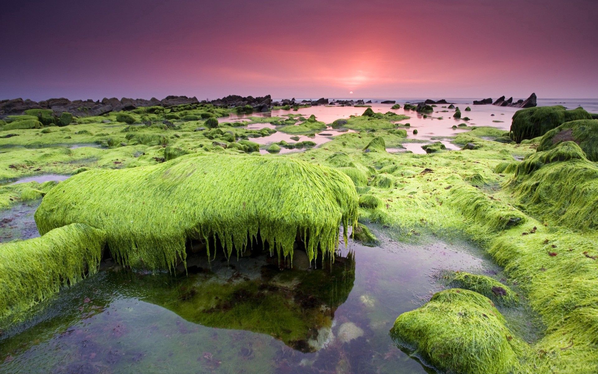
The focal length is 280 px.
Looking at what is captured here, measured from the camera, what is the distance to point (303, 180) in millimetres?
5766

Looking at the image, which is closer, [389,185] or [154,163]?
[389,185]

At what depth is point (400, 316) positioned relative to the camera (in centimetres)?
432

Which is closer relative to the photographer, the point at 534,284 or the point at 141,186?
the point at 534,284

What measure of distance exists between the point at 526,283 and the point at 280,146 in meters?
17.8

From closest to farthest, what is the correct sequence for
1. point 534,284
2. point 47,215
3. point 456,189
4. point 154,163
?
point 534,284
point 47,215
point 456,189
point 154,163

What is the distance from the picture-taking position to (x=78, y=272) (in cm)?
537

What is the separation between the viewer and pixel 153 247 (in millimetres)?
5656

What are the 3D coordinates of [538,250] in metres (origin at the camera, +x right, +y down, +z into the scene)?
(4.57, 1.21, 5.40)

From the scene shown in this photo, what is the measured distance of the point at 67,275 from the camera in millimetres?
5203

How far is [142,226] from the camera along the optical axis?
5.68 meters

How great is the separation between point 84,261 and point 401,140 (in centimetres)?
2295

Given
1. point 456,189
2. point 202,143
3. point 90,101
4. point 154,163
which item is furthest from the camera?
point 90,101

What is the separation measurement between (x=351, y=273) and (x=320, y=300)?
1.05 m

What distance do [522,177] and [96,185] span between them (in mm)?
11286

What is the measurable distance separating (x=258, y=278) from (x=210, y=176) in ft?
7.85

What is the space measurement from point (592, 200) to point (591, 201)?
0.05 meters

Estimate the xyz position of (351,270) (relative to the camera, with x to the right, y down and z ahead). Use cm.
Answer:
(109, 173, 587)

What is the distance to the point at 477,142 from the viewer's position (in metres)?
19.5

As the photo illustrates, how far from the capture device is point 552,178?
709cm

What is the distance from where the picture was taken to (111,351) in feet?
13.0

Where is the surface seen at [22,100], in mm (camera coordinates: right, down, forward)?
(-47058, -14767, 48250)

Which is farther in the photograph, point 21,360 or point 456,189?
point 456,189
